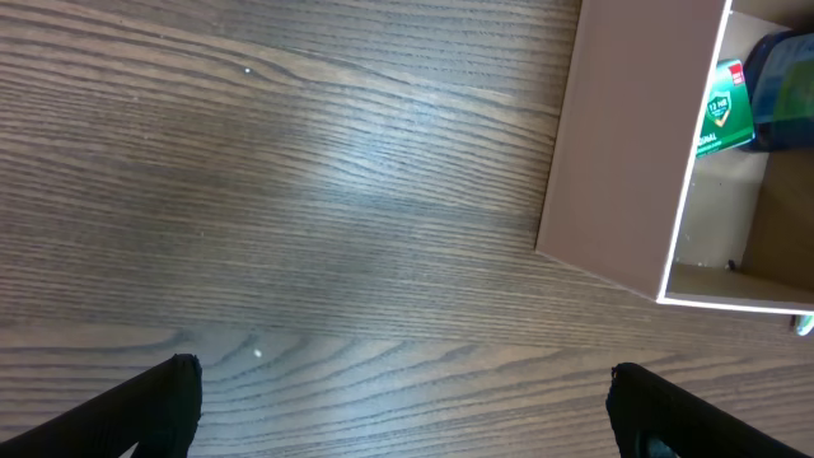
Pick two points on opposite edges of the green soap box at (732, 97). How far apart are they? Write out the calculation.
Physical span ≈ 5.5 cm
Edges: (724, 148), (739, 60)
Apparent span = √((739 − 724)² + (148 − 60)²) = 89 px
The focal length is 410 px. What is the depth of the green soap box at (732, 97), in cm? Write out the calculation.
Distance from the camera = focal length × physical span ÷ apparent span = 410 × 5.5 ÷ 89 = 25.3 cm
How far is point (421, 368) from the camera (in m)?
0.27
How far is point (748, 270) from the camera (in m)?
0.32
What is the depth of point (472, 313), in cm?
27.5
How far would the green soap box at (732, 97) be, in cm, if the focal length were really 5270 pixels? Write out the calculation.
Distance from the camera = focal length × physical span ÷ apparent span = 5270 × 5.5 ÷ 89 = 325.7 cm
